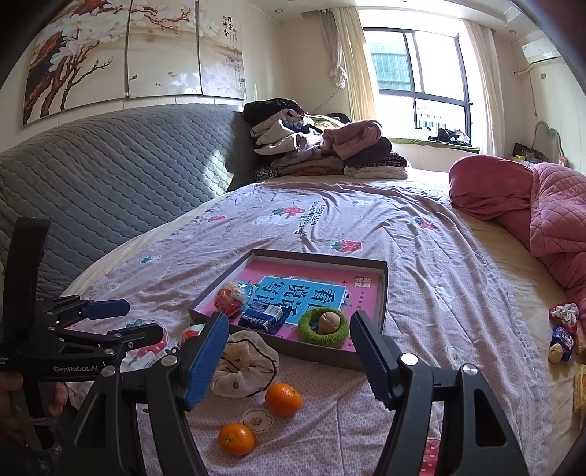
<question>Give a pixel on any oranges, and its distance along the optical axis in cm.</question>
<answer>(236, 438), 16.8 cm</answer>
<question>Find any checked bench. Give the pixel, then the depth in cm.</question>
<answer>I can't tell, because I don't see any checked bench.</answer>
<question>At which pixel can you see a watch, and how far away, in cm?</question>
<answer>The camera can't see the watch from here.</answer>
